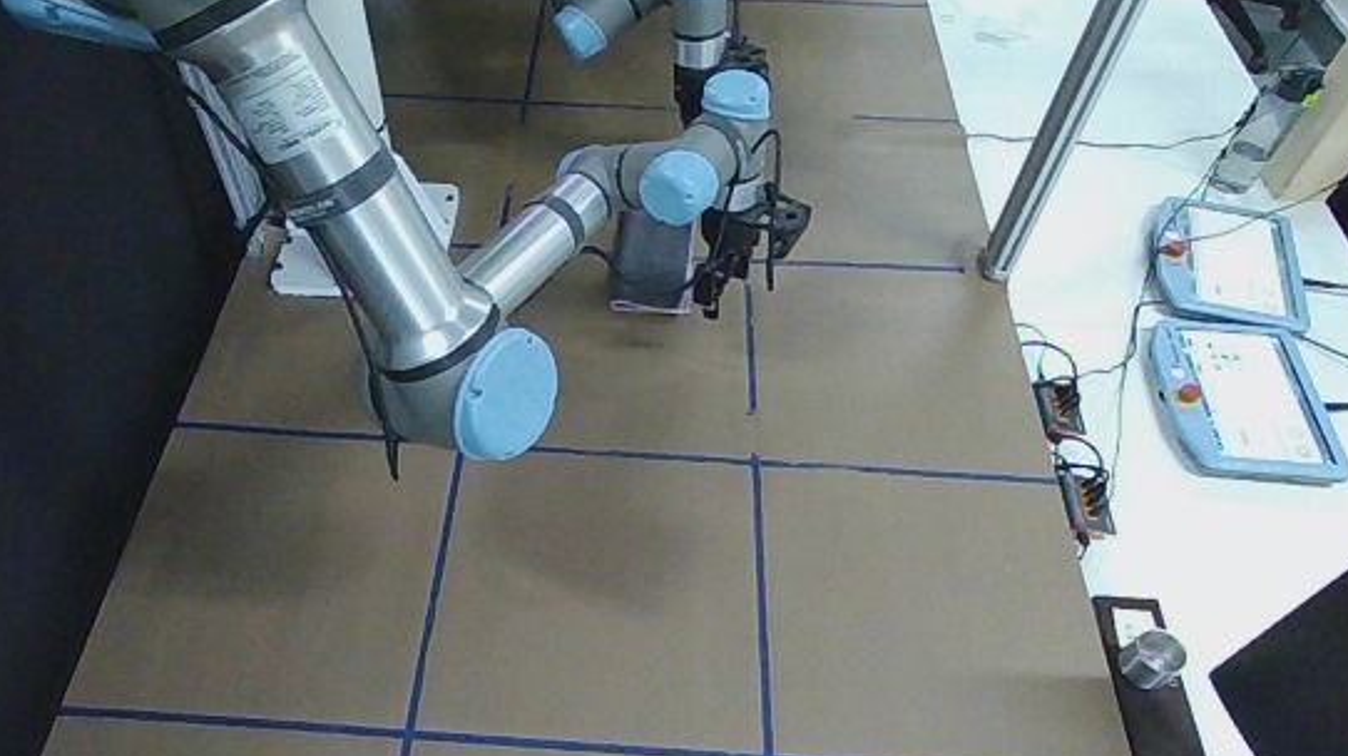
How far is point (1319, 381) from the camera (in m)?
1.432
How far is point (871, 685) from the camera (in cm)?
105.4
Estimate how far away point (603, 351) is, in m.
1.348
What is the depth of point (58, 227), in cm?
109.5
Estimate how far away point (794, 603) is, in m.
1.112
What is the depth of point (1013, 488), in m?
1.215
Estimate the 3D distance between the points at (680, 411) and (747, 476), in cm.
13.8
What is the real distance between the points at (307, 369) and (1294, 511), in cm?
143.0
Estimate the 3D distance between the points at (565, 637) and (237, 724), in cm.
38.1
